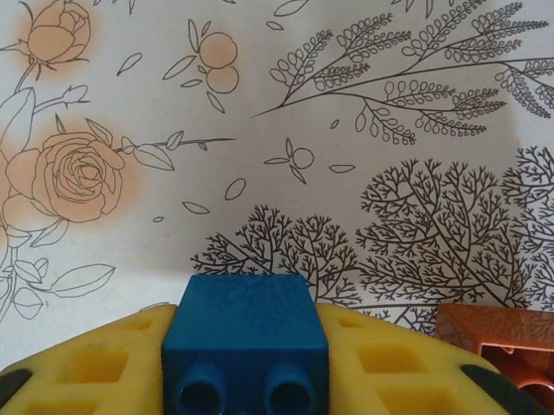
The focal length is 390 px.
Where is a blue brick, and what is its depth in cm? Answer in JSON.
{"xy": [243, 337], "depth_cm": 7.3}
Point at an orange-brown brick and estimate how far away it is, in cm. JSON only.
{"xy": [500, 345], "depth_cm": 8.4}
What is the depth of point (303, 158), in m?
0.105
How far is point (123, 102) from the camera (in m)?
0.107
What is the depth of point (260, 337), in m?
0.072
